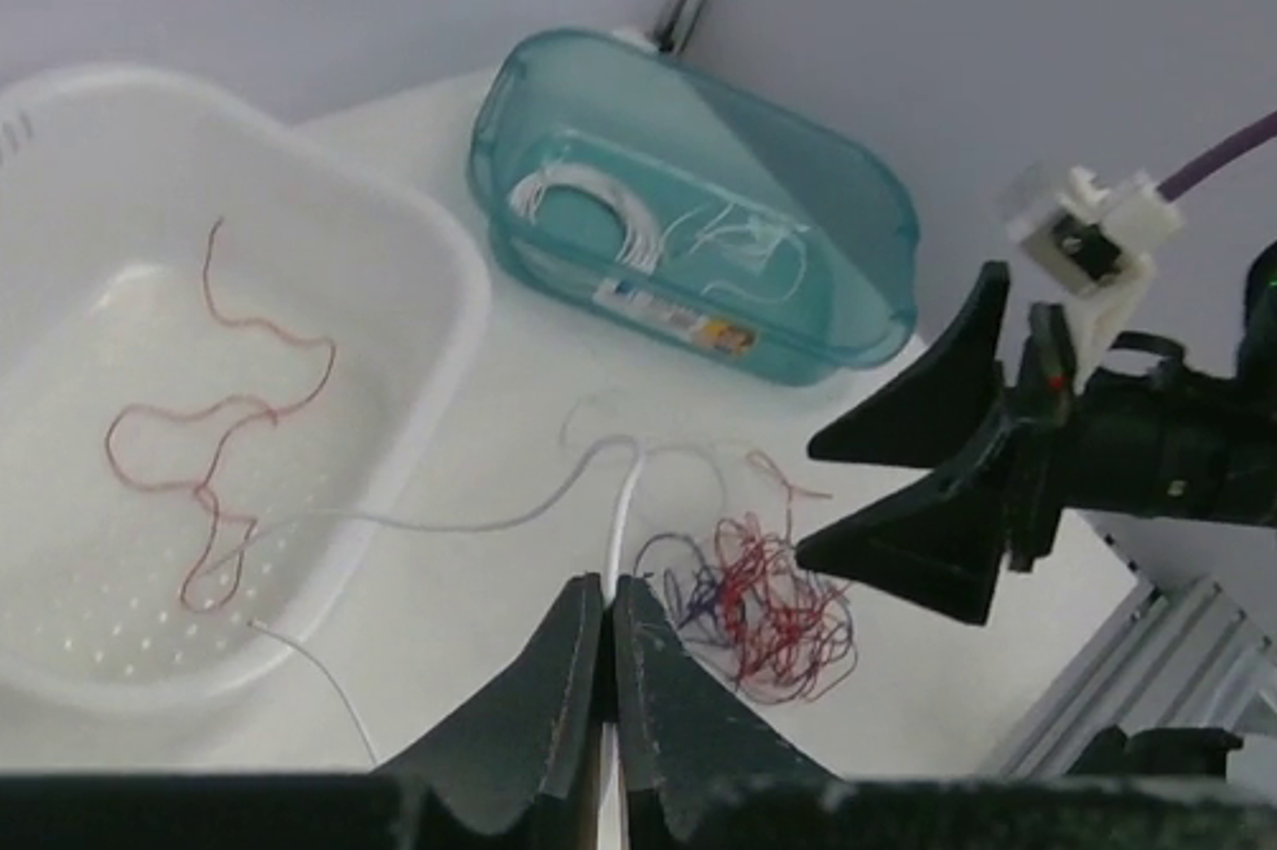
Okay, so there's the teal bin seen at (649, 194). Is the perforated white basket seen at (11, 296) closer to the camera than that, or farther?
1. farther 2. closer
2
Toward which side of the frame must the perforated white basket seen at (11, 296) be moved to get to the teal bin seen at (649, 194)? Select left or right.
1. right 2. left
1
